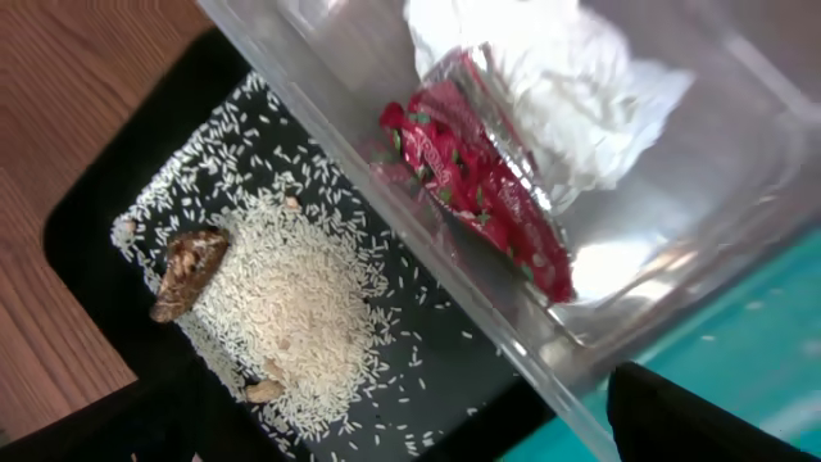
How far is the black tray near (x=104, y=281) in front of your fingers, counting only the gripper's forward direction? 15.6 cm ahead.
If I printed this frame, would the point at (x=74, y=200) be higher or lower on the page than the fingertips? The point at (x=74, y=200) is higher in the frame.
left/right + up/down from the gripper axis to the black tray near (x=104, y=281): Shift 20.0 cm left and 7.5 cm down.
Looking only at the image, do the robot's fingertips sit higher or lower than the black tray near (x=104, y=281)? In the image, the robot's fingertips appear lower than the black tray near (x=104, y=281).
